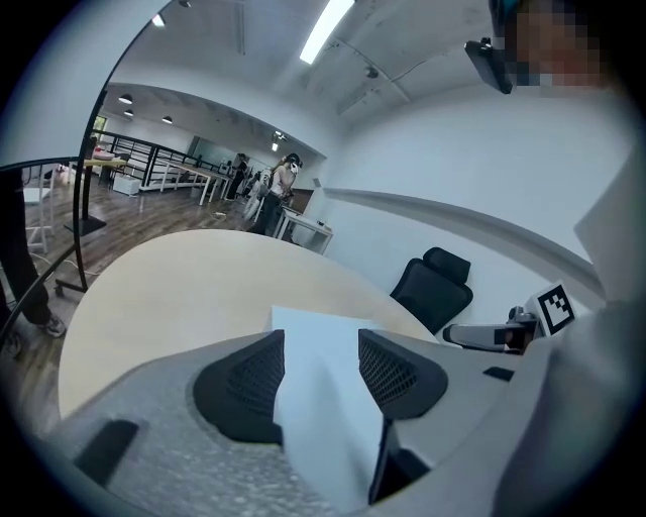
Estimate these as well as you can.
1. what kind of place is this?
It's an indoor open workspace with white walls and a wood-look floor.
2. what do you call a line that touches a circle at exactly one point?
It's called a tangent.
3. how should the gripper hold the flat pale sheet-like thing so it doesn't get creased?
Pinch it lightly near an edge and keep it flat while moving it.
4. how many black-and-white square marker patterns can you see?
One
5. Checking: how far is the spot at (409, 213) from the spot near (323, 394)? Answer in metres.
Approximately 1.60 m.
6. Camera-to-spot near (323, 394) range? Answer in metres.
Around 0.13 m.
